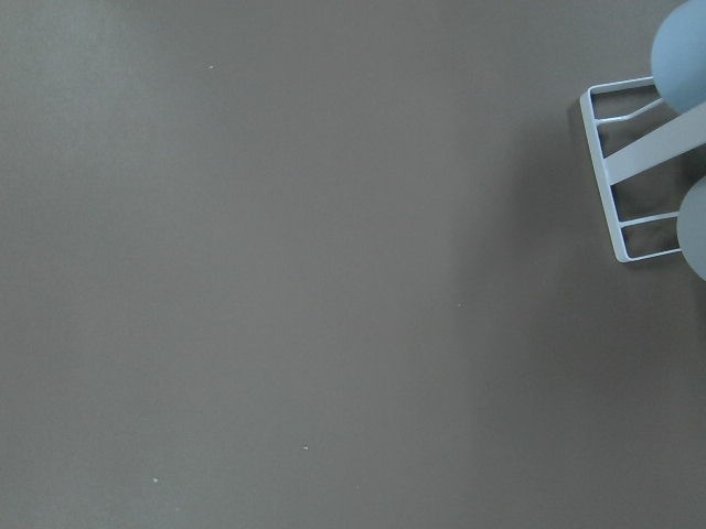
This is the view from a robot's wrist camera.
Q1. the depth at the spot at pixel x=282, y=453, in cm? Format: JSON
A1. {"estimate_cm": 37}

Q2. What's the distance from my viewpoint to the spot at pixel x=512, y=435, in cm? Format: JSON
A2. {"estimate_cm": 37}

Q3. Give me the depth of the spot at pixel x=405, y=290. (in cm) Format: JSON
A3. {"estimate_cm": 38}

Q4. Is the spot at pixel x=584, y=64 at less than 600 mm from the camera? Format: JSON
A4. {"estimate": true}

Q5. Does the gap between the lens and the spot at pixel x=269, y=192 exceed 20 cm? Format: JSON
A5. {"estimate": true}

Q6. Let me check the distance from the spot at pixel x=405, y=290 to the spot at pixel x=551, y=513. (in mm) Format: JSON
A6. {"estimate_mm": 188}

